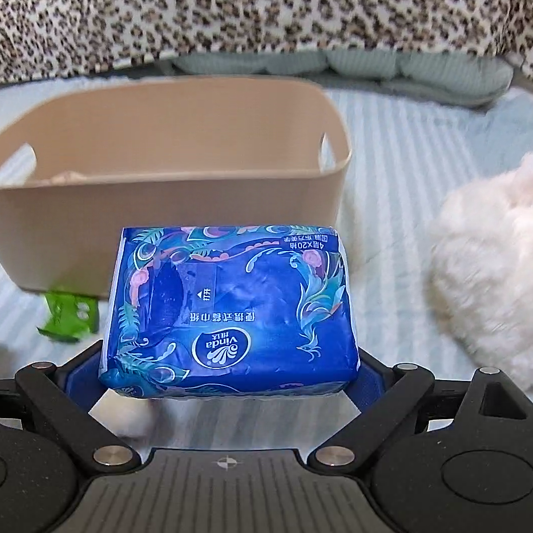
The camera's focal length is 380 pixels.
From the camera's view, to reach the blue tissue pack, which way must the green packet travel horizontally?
right
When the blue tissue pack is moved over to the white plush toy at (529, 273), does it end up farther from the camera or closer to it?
farther
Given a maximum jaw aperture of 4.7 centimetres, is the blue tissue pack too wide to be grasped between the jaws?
yes
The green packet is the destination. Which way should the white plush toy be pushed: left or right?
left
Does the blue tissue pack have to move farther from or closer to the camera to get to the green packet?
farther
